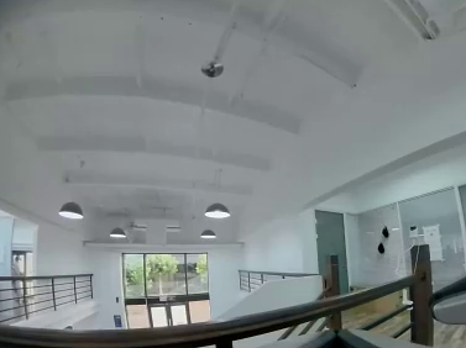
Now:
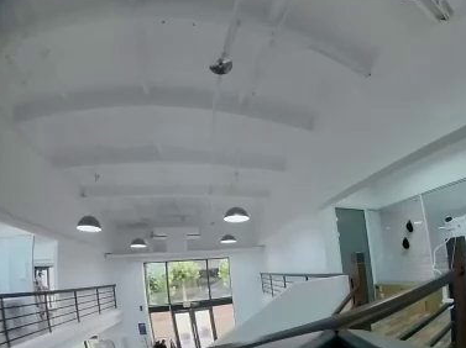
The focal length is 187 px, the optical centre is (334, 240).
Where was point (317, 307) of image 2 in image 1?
[289, 305]
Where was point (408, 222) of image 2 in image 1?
[384, 228]
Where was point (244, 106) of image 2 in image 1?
[232, 105]
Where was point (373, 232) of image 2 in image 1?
[351, 236]
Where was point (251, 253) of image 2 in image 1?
[230, 250]
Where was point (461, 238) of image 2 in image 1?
[425, 246]
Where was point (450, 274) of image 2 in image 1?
[411, 278]
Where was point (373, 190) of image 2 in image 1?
[353, 195]
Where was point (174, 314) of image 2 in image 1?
[150, 307]
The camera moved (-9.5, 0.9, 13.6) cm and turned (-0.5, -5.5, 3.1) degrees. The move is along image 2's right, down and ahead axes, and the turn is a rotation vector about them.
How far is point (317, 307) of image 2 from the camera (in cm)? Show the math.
In image 1: (289, 305)
Lens distortion: small
Without the rotation = (289, 305) rotated by (0.5, 5.5, -3.1) degrees = (311, 304)
Disparity in x = 311 - 317 = -6 px, too small to triangulate
Depth by eye ≈ 228.1 cm
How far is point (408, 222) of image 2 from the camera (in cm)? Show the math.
In image 1: (384, 228)
Lens distortion: small
Without the rotation = (384, 228) rotated by (0.5, 5.5, -3.1) degrees = (403, 223)
Disparity in x = 403 - 408 = -5 px, too small to triangulate
Depth by eye ≈ 419.4 cm
